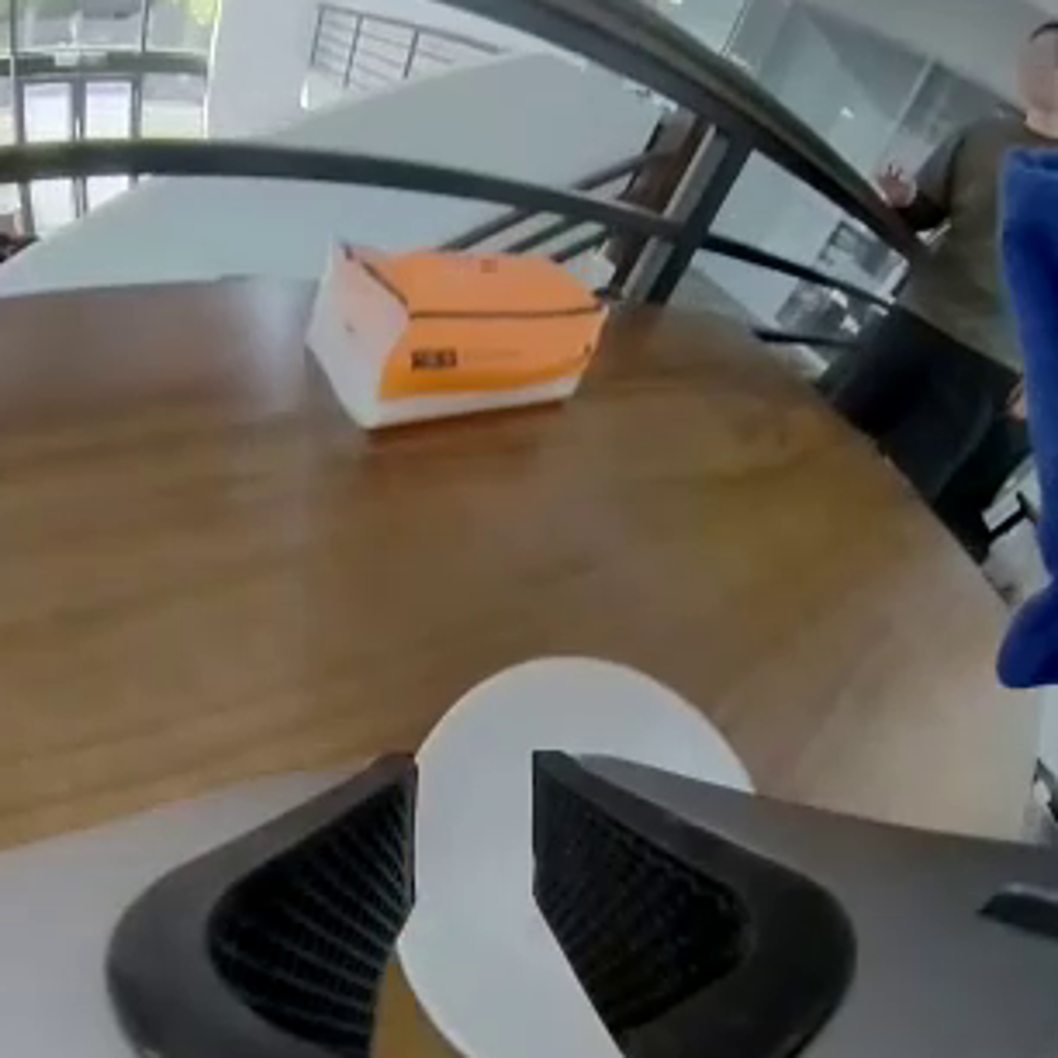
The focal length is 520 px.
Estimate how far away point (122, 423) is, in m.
0.226
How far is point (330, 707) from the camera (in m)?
0.176
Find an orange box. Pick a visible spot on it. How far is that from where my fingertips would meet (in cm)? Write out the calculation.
Where the fingertips would meet: pixel (504, 743), depth ~ 11.0 cm
Orange box: pixel (427, 330), depth ~ 25.7 cm
Ahead = object depth - fingertip depth = 25.7 - 11.0 = 14.7 cm
Right of the fingertips ~ -2.9 cm
Down from the fingertips ~ -14.1 cm
Straight-line distance = sqrt(ahead**2 + right**2 + down**2) = sqrt(14.7**2 + (-2.9)**2 + (-14.1)**2) = 20.6 cm
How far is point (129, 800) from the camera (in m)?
0.133
